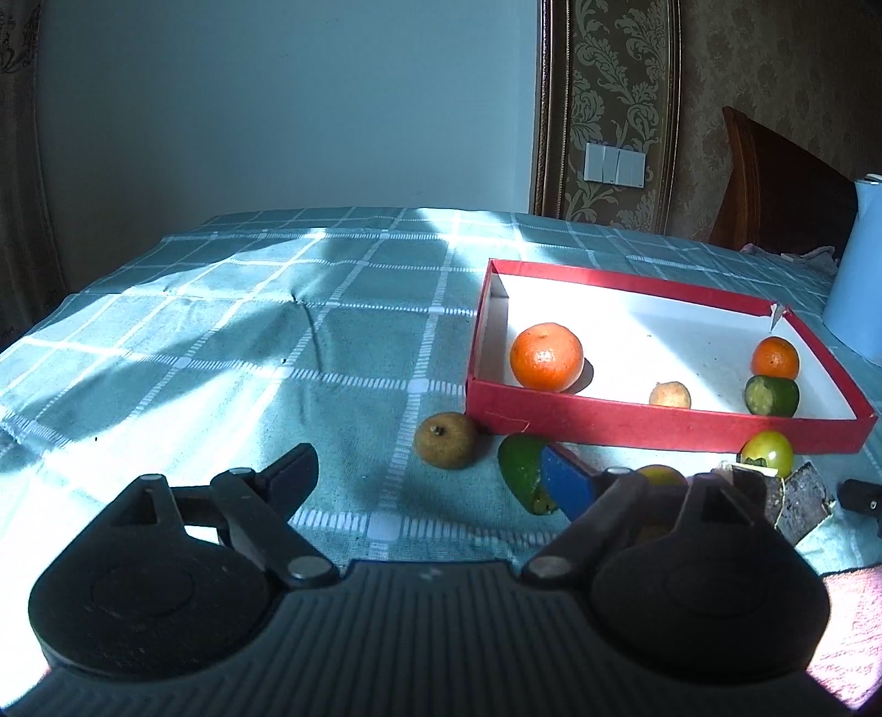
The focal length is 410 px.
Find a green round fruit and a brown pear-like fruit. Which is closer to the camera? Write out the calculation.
Green round fruit: pixel (768, 451), depth ≈ 15.6 cm
Brown pear-like fruit: pixel (447, 440), depth ≈ 18.2 cm
Compare the depths: 15.6 < 18.2
Closer to the camera: green round fruit
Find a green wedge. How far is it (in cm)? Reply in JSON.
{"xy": [524, 475], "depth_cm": 17.0}
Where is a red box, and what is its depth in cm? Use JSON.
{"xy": [662, 428], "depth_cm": 18.7}
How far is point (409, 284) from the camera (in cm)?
38.9
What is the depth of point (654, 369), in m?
0.27
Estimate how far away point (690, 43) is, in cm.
70.7
